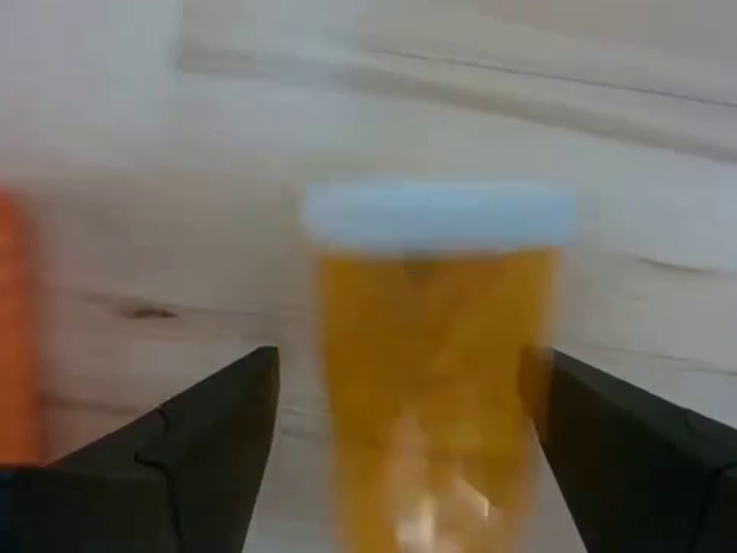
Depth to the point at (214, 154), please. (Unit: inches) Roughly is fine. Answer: 4 in
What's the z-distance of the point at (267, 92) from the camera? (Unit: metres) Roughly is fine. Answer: 0.10 m
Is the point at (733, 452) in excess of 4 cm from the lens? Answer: yes
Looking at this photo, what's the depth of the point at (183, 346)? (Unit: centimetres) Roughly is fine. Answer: 11 cm
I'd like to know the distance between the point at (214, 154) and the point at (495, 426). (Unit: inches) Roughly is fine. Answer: 3 in
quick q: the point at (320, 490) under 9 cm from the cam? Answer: no
